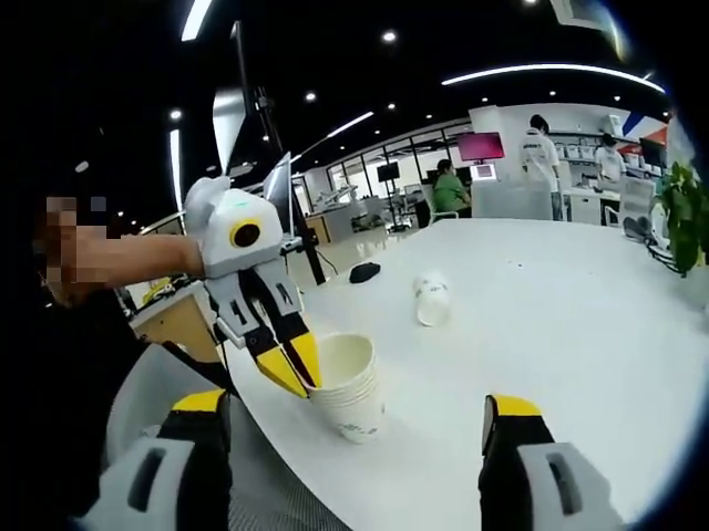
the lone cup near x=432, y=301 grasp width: 5.6 cm
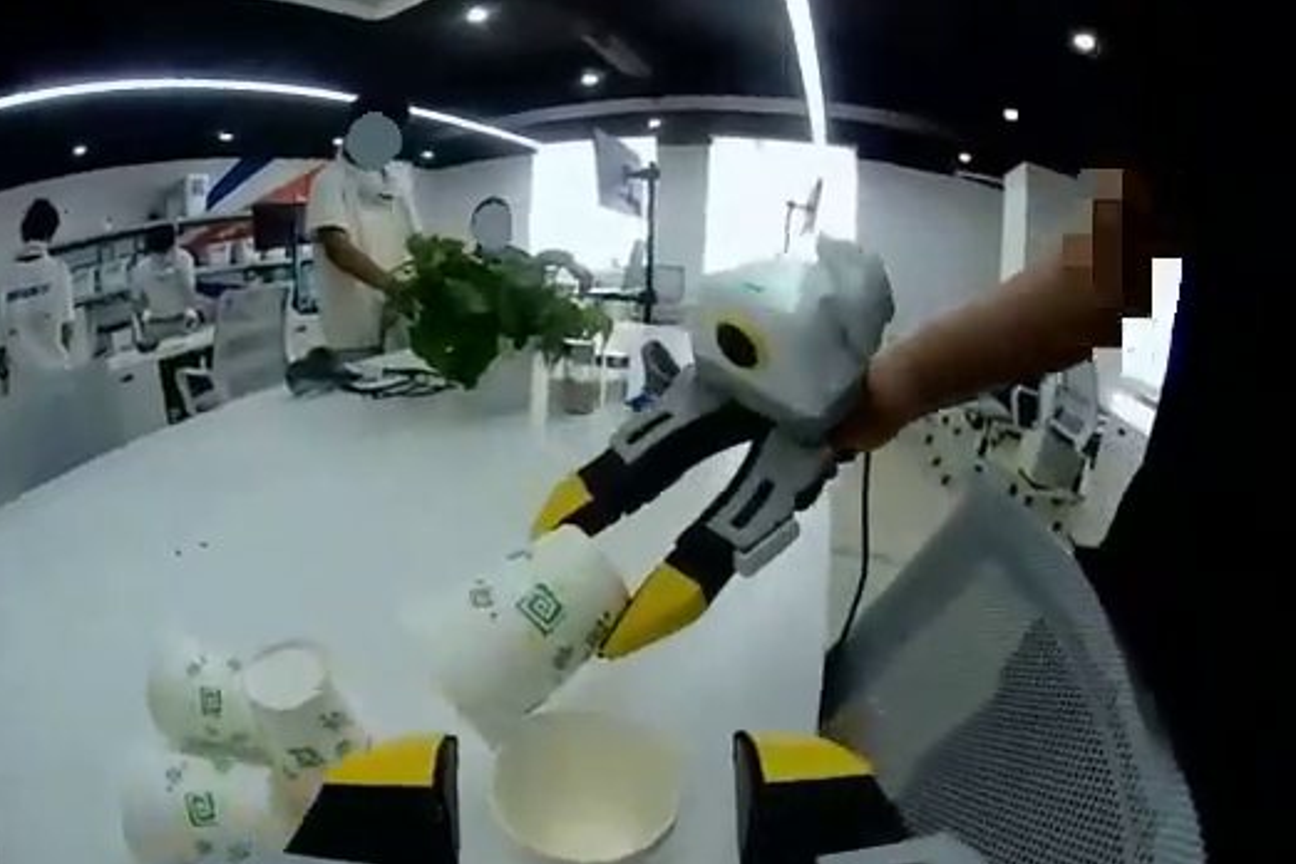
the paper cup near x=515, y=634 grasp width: 5.3 cm
